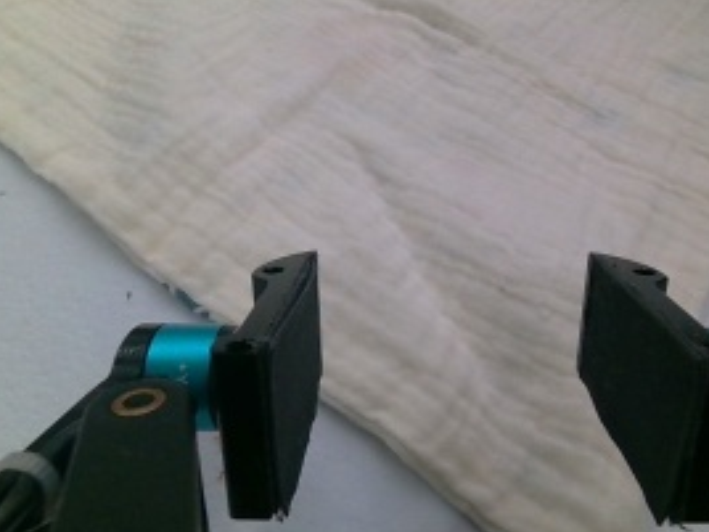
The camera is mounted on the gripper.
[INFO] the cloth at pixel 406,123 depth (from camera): 202 millimeters
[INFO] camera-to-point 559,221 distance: 176 millimeters
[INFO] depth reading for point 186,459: 59 millimeters
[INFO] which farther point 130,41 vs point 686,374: point 130,41
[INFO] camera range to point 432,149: 194 millimeters
